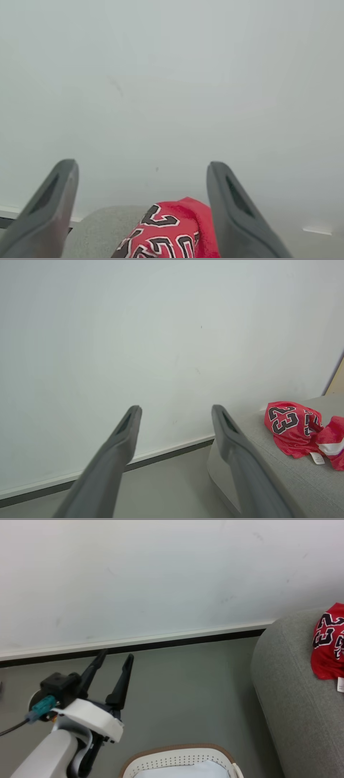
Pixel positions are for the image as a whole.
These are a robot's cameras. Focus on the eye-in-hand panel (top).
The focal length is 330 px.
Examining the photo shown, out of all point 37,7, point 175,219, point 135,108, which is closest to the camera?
point 175,219

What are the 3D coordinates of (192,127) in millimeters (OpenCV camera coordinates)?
(39, -3, 655)

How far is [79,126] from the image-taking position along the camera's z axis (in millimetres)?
638

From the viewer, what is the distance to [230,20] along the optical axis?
0.56 m

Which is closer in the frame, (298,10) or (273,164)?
(298,10)

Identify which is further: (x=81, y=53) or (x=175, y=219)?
(x=81, y=53)

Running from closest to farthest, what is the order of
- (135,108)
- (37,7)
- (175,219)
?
(175,219) < (37,7) < (135,108)

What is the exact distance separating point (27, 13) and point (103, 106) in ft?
0.66

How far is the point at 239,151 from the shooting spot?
0.69 m

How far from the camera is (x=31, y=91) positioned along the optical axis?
59.6 cm

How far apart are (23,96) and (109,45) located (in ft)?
0.62

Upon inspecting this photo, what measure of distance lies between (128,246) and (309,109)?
1.597 ft

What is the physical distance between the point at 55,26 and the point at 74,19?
35mm

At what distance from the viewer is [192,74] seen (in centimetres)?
60.4

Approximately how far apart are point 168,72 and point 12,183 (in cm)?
41.8

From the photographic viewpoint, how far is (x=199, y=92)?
62.0 cm

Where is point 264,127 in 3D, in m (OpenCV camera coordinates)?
(0.182, -0.002, 0.666)

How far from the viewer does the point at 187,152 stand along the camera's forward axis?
2.243 ft

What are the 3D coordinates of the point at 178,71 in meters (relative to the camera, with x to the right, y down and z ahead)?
(0.011, -0.102, 0.598)

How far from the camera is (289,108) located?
25.50 inches

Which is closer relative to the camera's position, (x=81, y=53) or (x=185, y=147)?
(x=81, y=53)

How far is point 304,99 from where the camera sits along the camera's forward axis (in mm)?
641

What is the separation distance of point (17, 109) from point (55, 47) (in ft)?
0.48
